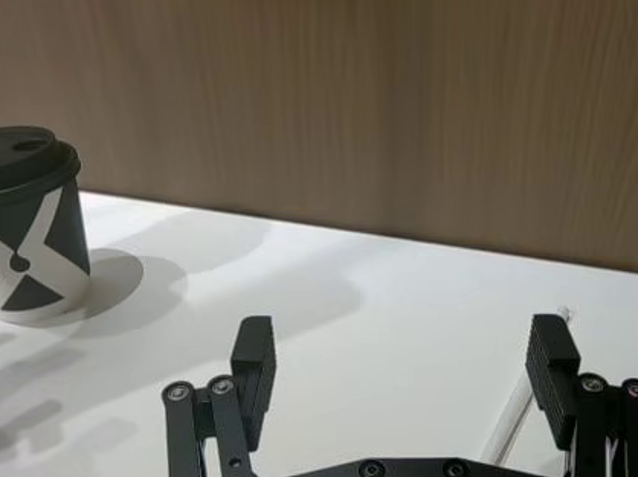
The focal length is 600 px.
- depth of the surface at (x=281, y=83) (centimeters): 43.5
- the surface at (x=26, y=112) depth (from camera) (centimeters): 54.5
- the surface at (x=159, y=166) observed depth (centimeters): 51.4
